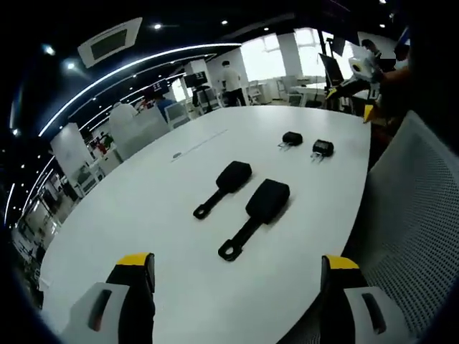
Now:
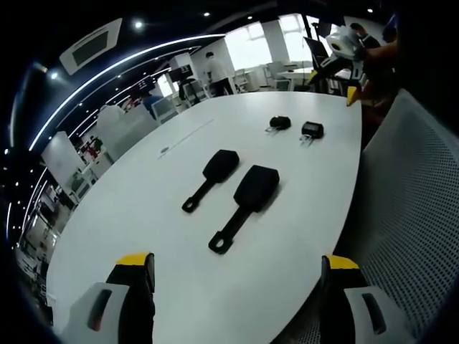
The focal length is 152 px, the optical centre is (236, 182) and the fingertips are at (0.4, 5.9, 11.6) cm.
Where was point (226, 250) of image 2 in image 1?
[235, 258]
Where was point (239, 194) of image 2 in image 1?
[251, 206]
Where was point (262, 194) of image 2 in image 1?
[272, 207]
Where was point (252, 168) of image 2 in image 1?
[265, 182]
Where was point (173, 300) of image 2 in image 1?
[179, 302]
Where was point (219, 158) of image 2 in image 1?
[232, 169]
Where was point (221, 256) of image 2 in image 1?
[230, 263]
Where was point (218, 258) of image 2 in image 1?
[226, 264]
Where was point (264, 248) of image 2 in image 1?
[272, 258]
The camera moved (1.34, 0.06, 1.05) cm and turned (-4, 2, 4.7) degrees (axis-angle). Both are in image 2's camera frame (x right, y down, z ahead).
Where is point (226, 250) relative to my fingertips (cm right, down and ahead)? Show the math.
Match in image 1: (235, 258)
Lens distortion: small
Corrected for the turn = (235, 258) rotated by (4, -2, -4.7) degrees = (235, 245)
Disparity in x = 235 − 226 = 9 px, too small to triangulate
Estimated depth ≈ 19.8 cm
Right of the camera ≈ -1.3 cm
Down from the camera ≈ 9.5 cm
From the fingertips = (right, down, depth) − fingertips = (-1.3, 9.5, 19.8) − (0.4, 5.9, 11.6) = (-1.7, 3.6, 8.2) cm
Between the fingers? no
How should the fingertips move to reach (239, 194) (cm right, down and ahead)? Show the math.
Match in image 1: (251, 206)
Lens distortion: small
Corrected for the turn = (251, 206) rotated by (4, -2, -4.7) degrees = (247, 194)
Disparity in x = 247 − 239 = 8 px, too small to triangulate
Estimated depth ≈ 23.5 cm
Right of the camera = (x − centre x) × depth ÷ focal length = (239 − 236) × 23.5 ÷ 152 = 0.5 cm
Down from the camera = (y − centre y) × depth ÷ focal length = (194 − 182) × 23.5 ÷ 152 = 1.9 cm
From the fingertips = (right, down, depth) − fingertips = (0.5, 1.9, 23.5) − (0.4, 5.9, 11.6) = (0.1, -4.0, 11.9) cm
Between the fingers? no
